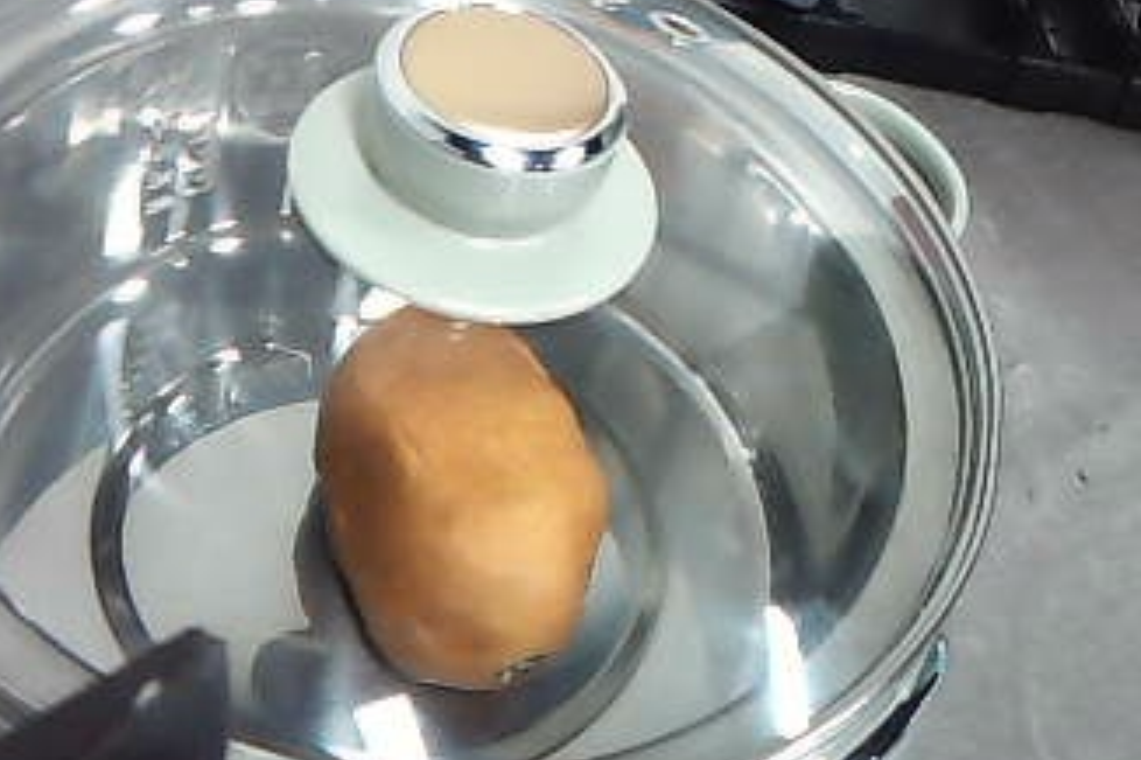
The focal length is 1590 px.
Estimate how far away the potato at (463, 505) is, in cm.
35.6
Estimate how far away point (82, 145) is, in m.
0.361
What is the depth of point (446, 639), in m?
0.342
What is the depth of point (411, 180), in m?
0.288
